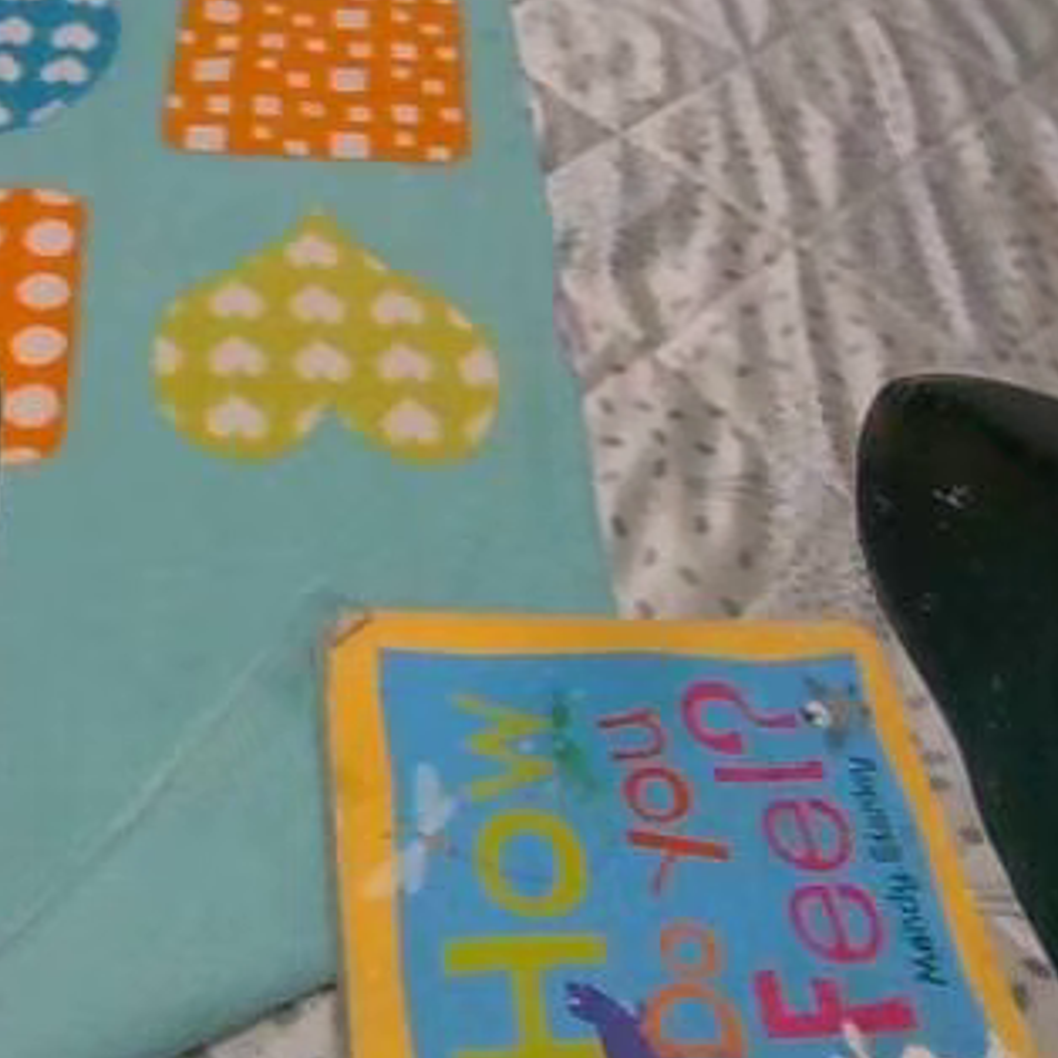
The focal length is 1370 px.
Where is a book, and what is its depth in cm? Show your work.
Position in the image: (675, 894)
Opposite edges: (338, 872), (961, 872)
Size in the image = 961 - 338 = 623 px
Actual size ≈ 18.5 cm
Distance = focal length * actual size / size in the image = 1370 * 18.5 / 623 = 40.7 cm
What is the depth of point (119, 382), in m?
0.486
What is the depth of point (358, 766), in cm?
39.0
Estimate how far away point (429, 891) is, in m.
0.369
